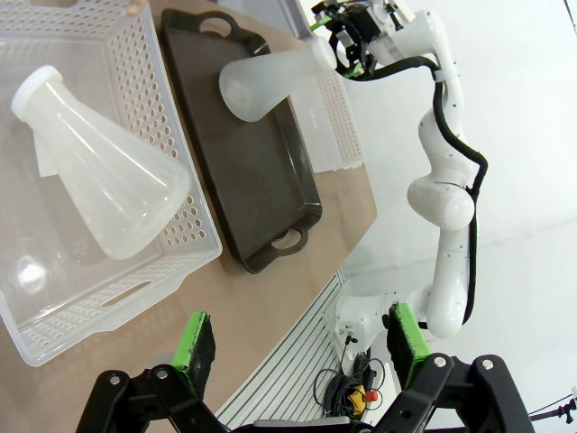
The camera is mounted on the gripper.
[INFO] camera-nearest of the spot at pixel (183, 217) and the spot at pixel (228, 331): The spot at pixel (183, 217).
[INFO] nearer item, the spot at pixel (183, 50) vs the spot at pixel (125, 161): The spot at pixel (125, 161).
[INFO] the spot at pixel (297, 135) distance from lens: 0.626 m.
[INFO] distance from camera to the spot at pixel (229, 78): 0.459 m.
